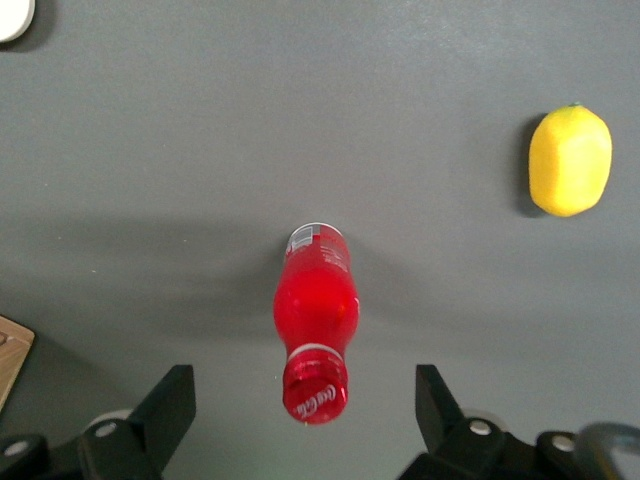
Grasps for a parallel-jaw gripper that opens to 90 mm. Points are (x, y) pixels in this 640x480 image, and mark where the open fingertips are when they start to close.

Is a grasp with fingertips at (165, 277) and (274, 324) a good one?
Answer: No

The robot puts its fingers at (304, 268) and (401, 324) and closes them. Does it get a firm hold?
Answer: No

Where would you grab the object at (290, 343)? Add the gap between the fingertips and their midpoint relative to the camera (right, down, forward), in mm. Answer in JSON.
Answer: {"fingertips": [[263, 345], [369, 344]], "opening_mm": 50, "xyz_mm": [-4, 49, 182]}

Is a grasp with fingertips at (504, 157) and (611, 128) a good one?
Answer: Yes

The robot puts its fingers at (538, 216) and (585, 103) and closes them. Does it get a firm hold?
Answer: Yes

